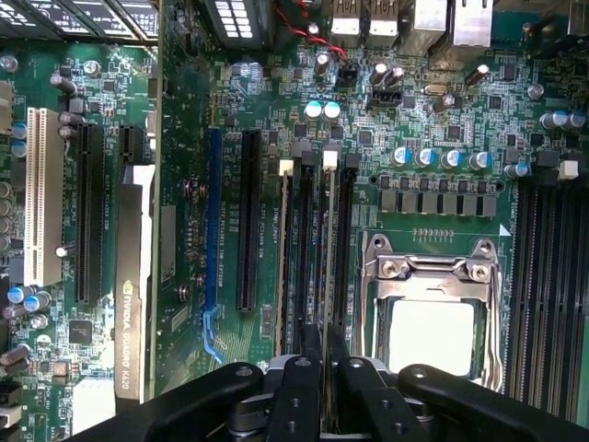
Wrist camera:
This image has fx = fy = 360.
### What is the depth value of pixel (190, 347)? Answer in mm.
161 mm

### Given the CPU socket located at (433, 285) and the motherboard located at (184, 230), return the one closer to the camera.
the motherboard

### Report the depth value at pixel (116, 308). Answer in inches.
4.7 in

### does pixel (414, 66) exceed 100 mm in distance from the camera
yes

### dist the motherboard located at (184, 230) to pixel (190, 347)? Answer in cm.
5.6 cm

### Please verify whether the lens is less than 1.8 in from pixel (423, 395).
no

